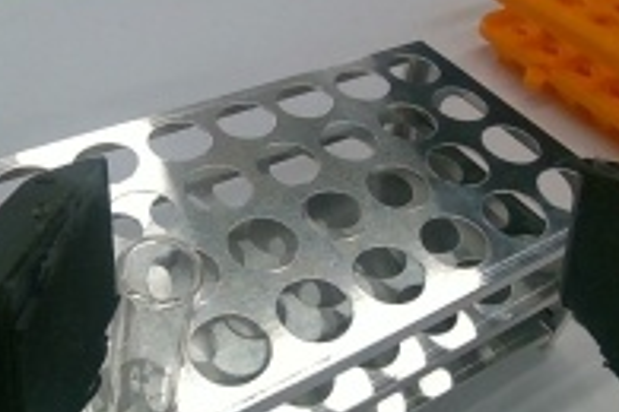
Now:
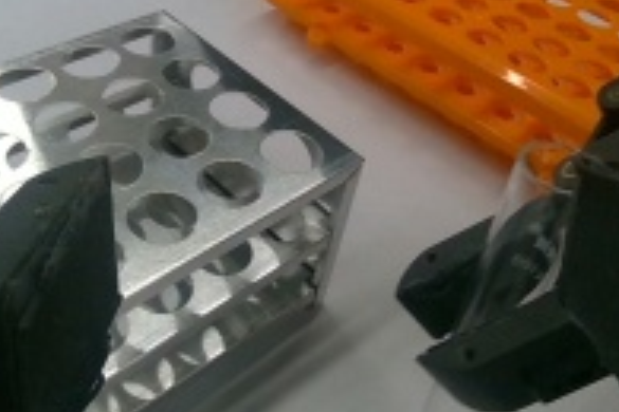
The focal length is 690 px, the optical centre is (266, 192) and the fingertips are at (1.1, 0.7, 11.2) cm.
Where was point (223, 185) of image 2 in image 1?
[502, 217]
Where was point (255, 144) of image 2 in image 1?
[531, 179]
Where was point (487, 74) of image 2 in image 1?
out of view
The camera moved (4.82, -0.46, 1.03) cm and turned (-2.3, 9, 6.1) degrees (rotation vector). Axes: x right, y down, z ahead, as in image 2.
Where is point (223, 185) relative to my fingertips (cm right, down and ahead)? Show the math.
Match in image 1: (502, 217)
Lens distortion: small
Corrected for the turn = (502, 217) rotated by (2.3, -9, -6.1) degrees = (386, 170)
Shift in x = 386 - 223 = 163 px
Pixels from centre = 386 - 266 = 120 px
Depth = (focal length * move right - pixels from centre * move ahead) / shift = (690 * 4.82 - 120 * 1.03) / 163 = (3325.8 - 123.6) / 163 = 3202.2 / 163 = 19.6 cm
Right of the camera = (x - centre x) * depth / focal length = (223 - 266) * 19.6 / 690 = -1.2 cm
Down from the camera = (y - centre y) * depth / focal length = (185 - 192) * 19.6 / 690 = -0.2 cm
Offset = (right, down, depth) - fingertips = (-1.2, -0.2, 19.6) - (1.1, 0.7, 11.2) = (-2.3, -0.9, 8.4) cm
If I closed now, would that point be between the fingertips? no
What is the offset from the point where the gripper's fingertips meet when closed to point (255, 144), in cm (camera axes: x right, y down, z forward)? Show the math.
Match in image 1: (531, 179)
Lens distortion: small
Corrected for the turn = (531, 179) rotated by (2.3, -9, -6.1) degrees = (409, 131)
Shift in x = 409 - 255 = 154 px
Pixels from centre = 409 - 266 = 143 px
Depth = (focal length * move right - pixels from centre * move ahead) / shift = (690 * 4.82 - 143 * 1.03) / 154 = (3325.8 - 147.29) / 154 = 3178.51 / 154 = 20.6 cm
Right of the camera = (x - centre x) * depth / focal length = (255 - 266) * 20.6 / 690 = -0.3 cm
Down from the camera = (y - centre y) * depth / focal length = (144 - 192) * 20.6 / 690 = -1.4 cm
Offset = (right, down, depth) - fingertips = (-0.3, -1.4, 20.6) - (1.1, 0.7, 11.2) = (-1.4, -2.1, 9.4) cm
If I closed now, would that point be between the fingertips? no
